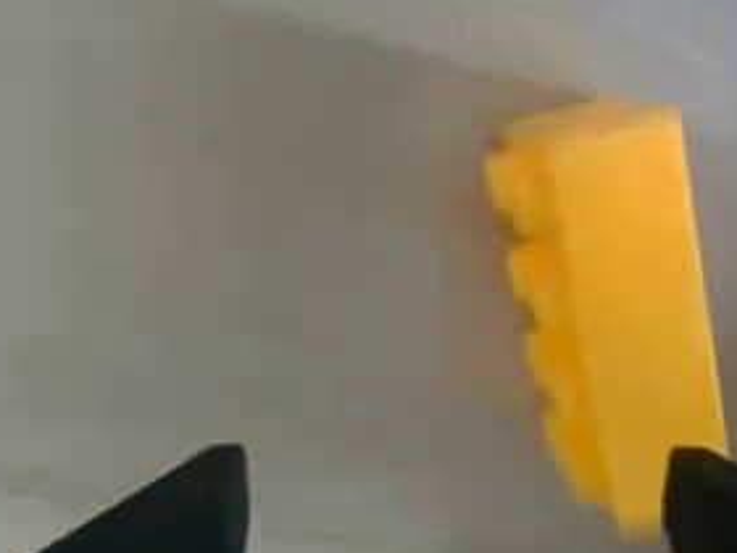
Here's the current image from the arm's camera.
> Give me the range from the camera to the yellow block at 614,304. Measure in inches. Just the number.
5.0
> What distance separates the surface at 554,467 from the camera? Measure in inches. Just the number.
6.4
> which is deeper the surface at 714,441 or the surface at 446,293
surface at 446,293
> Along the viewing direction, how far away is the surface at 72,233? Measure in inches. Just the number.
5.9
